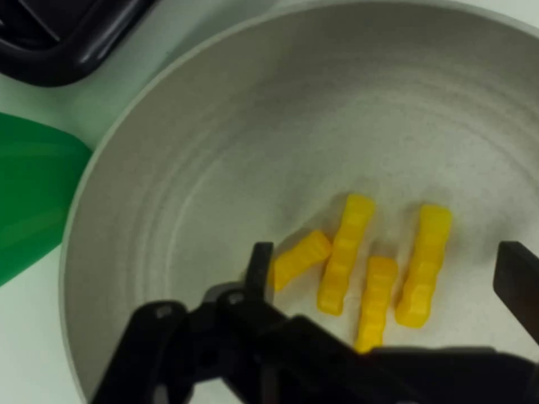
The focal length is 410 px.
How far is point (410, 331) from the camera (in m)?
0.19
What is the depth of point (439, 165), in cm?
17.2
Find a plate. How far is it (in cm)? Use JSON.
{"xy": [301, 129], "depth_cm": 17.6}
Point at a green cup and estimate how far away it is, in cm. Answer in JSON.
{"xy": [19, 190], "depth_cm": 14.5}
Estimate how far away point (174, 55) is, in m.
0.18
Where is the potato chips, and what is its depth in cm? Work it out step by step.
Pixel: (346, 255)
Edge pixels: (326, 312), (363, 196)
Apparent span = √((363 − 326)² + (312 − 196)²) = 122 px
Real span ≈ 5.3 cm
Depth = focal length × real span / apparent span = 410 × 5.3 / 122 = 17.8 cm
